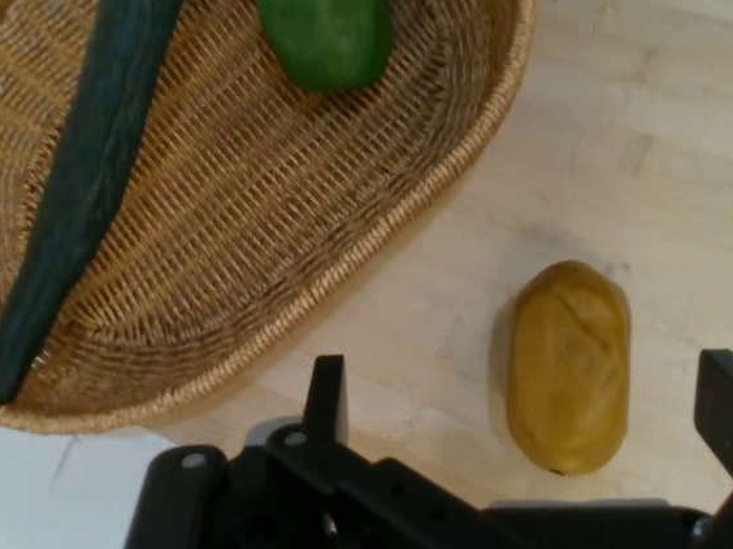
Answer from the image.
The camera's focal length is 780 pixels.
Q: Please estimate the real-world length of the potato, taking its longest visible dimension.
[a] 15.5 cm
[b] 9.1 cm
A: b
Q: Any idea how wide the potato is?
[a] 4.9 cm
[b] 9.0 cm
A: a
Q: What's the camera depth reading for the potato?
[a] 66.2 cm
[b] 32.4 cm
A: b
